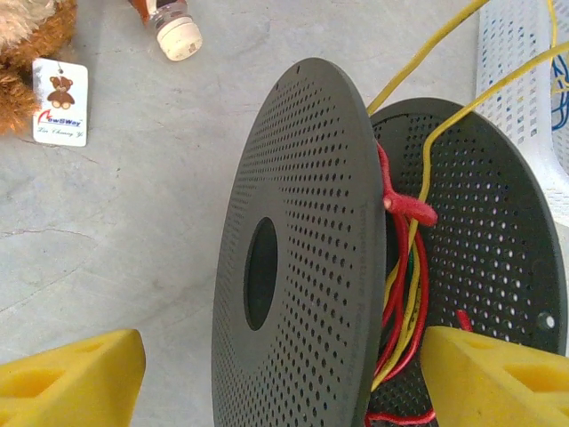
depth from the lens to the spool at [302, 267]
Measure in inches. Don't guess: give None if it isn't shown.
5 inches
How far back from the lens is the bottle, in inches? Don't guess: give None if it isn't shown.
10 inches
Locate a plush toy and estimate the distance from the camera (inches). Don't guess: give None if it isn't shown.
[27, 36], 8 inches
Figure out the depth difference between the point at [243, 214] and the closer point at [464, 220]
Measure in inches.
2 inches
